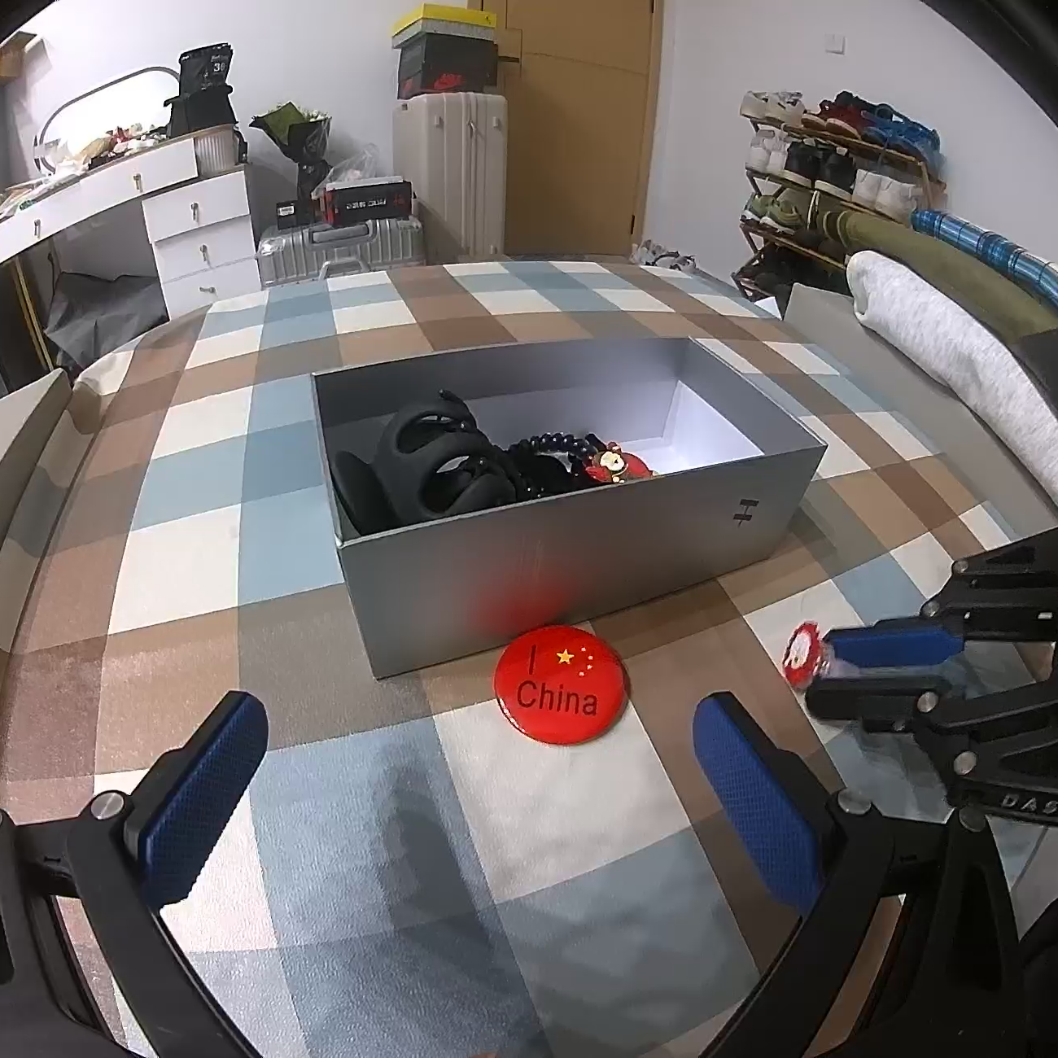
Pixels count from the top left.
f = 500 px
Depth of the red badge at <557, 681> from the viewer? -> 0.159 m
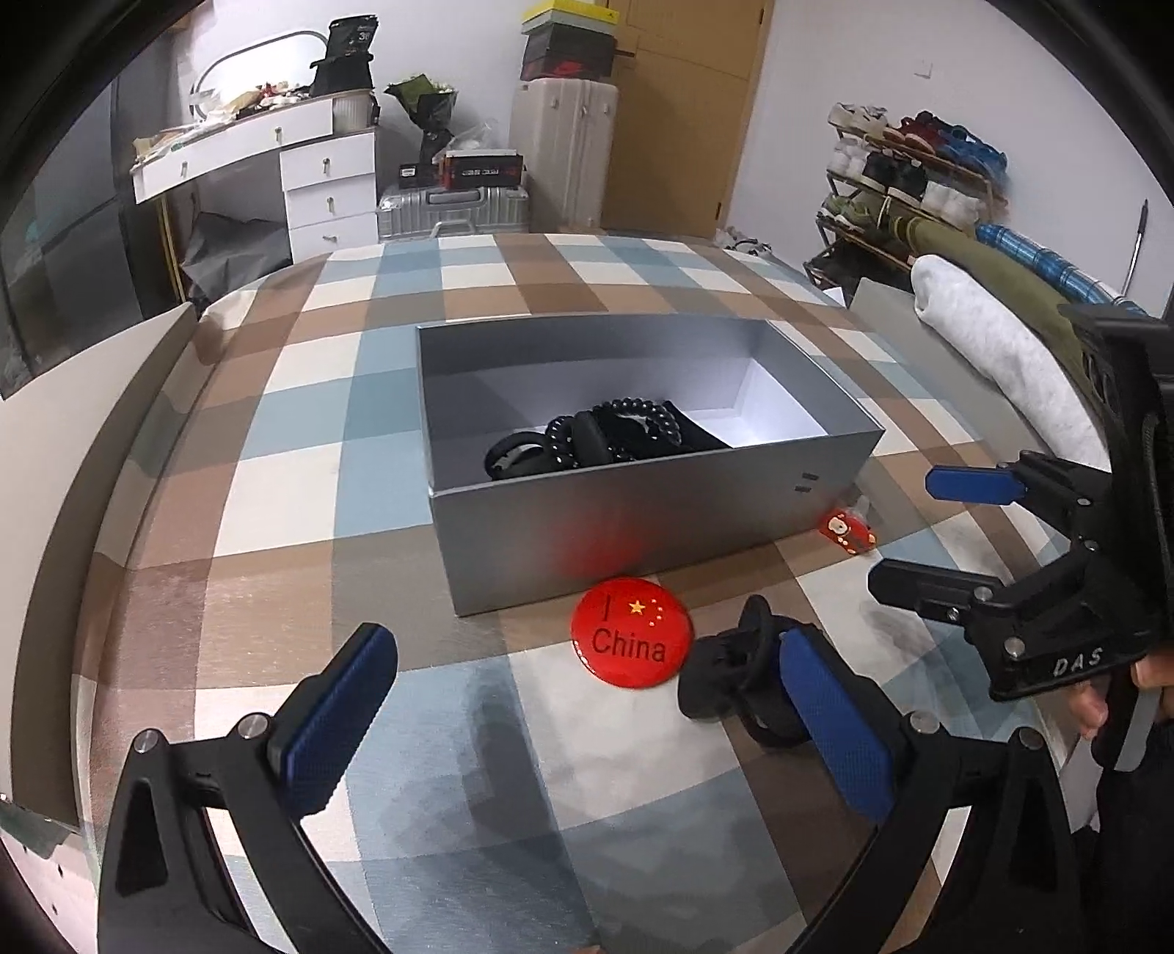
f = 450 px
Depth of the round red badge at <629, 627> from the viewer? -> 0.156 m
